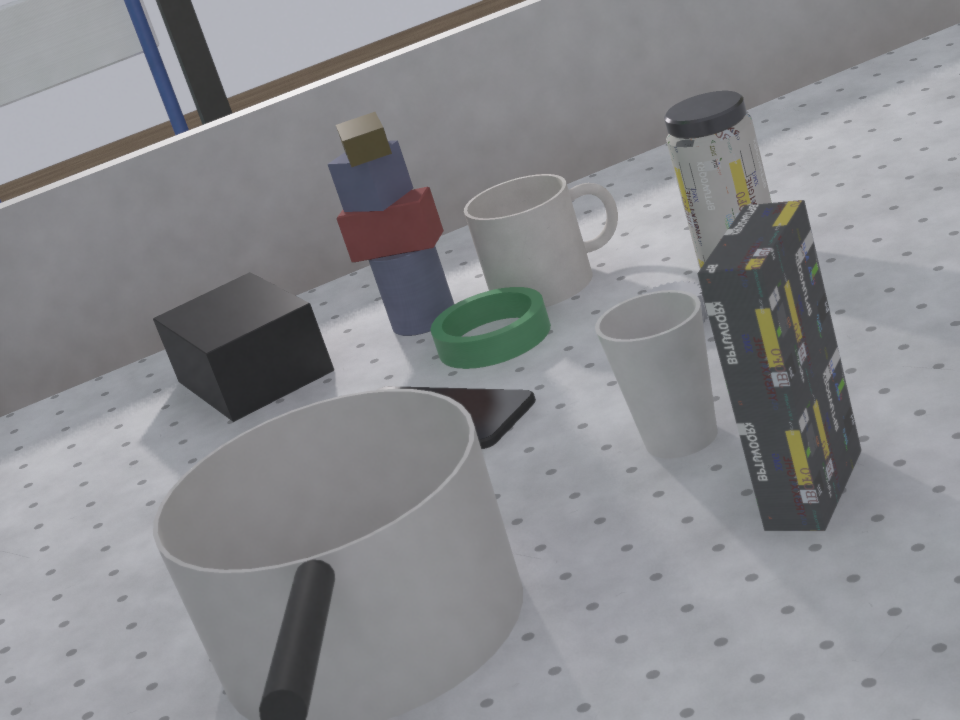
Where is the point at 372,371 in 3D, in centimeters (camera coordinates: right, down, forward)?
(-8.9, 0.9, 142.5)

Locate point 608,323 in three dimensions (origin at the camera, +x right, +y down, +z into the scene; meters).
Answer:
(0.086, -0.024, 1.156)

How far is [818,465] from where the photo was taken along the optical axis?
3.339ft

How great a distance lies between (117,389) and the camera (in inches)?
61.20

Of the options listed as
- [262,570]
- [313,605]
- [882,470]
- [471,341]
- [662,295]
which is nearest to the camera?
[313,605]

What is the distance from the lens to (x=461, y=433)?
1.063m

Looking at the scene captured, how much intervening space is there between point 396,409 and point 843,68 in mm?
935

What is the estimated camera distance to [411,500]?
1.134 metres

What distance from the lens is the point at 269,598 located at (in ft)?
3.108

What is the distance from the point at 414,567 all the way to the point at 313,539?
0.201 meters

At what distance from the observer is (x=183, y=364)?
4.844ft

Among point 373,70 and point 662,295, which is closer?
point 662,295

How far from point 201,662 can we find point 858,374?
1.575 ft

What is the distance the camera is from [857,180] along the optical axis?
58.59 inches

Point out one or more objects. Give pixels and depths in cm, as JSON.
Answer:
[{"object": "cup", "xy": [662, 369], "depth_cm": 111.5}, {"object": "box", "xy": [244, 345], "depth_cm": 140.3}]

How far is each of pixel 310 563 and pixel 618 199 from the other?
0.766 metres

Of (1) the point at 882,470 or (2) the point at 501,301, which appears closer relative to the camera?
(1) the point at 882,470

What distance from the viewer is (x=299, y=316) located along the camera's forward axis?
142.1 cm
